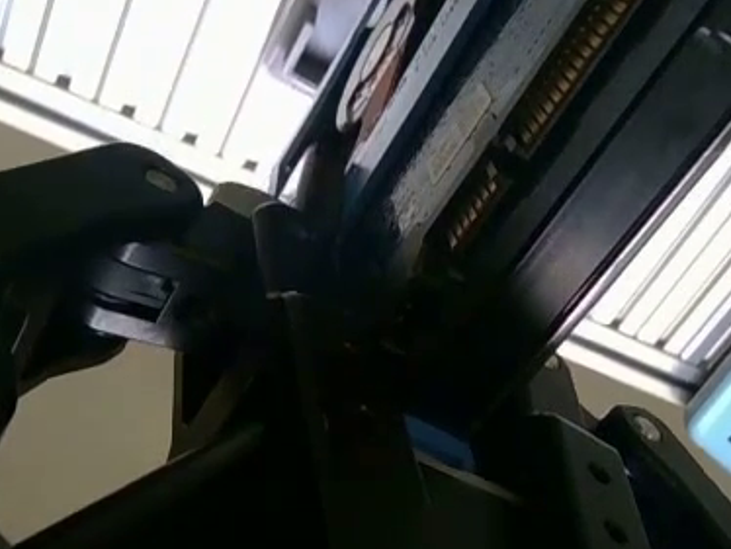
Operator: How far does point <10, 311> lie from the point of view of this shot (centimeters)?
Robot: It's about 8.8 cm away.
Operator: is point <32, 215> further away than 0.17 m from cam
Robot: No
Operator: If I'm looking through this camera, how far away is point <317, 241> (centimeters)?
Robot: 13.0 cm or so.
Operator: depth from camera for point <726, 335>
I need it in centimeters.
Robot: The depth is 55.0 cm.
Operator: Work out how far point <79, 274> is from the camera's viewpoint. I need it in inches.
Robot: Somewhere near 3.9 in.
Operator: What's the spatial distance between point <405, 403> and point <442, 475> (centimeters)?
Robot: 1.9 cm or so.
